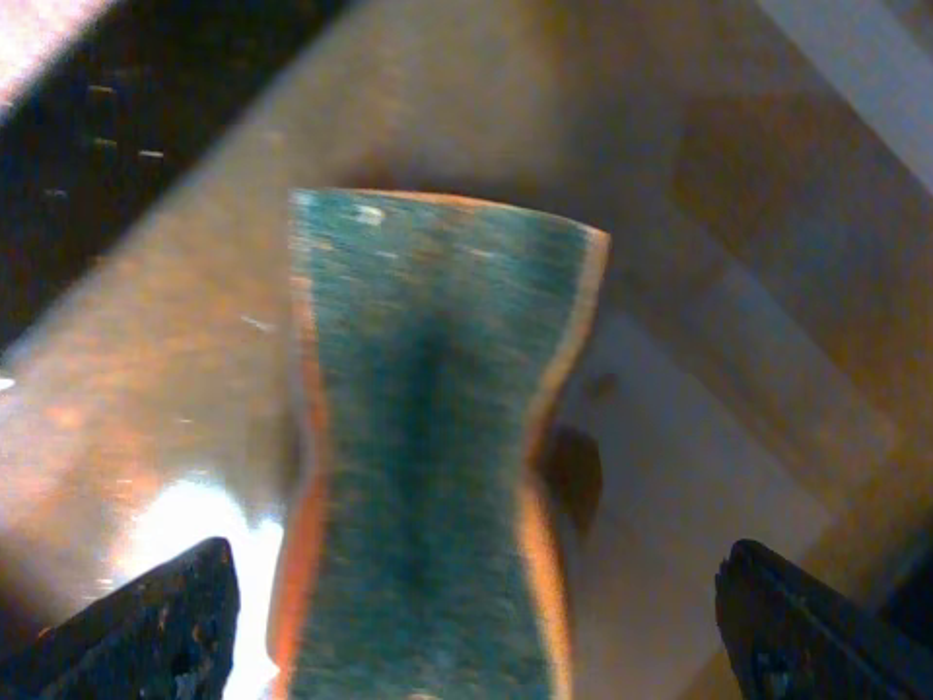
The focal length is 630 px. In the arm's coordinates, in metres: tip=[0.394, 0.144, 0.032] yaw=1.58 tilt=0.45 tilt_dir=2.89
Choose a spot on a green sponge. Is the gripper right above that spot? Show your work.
Green sponge: pixel (426, 448)
Where the gripper would land: (467, 557)
Error right in the image: about -0.007 m
Error up in the image: about 0.018 m
Image right, in the arm's axes = (cos(yaw), sin(yaw)) = (cos(1.58), sin(1.58)) = (-0.009, 1.000)
Image up, in the arm's axes = (-sin(yaw), cos(yaw)) = (-1.000, -0.009)
Move = error right * image right + error up * image up = -0.007 * (-0.009, 1.000) + 0.018 * (-1.000, -0.009) = (-0.018, -0.007) m
Goal = tip + move = (0.394, 0.144) + (-0.018, -0.007) = (0.376, 0.137) m
Length of the move = sqrt((-0.018)^2 + (-0.007)^2) = 0.019 m
Lined up (within 0.02 m)? 0.019 < 0.02, so yes
